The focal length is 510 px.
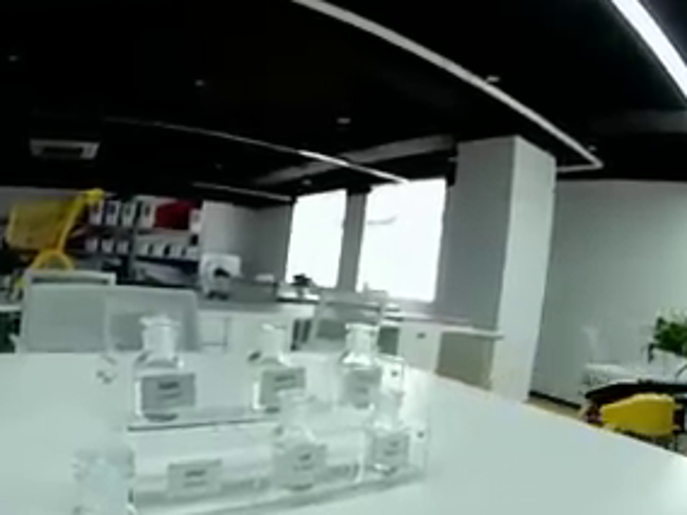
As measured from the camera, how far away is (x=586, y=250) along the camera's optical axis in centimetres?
495.9

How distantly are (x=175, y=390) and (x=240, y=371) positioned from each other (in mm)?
81

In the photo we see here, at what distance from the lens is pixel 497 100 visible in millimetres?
4084

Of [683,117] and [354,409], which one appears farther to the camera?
[683,117]

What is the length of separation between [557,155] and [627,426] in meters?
5.159

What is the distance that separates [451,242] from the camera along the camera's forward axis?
4.874 meters

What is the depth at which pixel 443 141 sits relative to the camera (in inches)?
202.04

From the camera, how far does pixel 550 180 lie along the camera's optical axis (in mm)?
4767

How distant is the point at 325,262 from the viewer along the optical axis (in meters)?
5.732

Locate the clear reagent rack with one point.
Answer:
(260, 463)

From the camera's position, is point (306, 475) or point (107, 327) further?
point (107, 327)

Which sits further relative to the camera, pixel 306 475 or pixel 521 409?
pixel 521 409

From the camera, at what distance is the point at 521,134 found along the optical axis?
4.623 metres

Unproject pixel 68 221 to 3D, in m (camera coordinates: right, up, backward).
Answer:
(-1.427, 0.265, -2.436)

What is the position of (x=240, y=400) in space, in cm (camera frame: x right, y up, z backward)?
(-9.5, -12.9, -44.8)

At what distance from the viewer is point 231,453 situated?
39.6cm

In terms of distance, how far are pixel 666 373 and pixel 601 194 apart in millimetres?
3009

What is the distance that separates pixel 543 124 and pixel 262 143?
281.4 centimetres
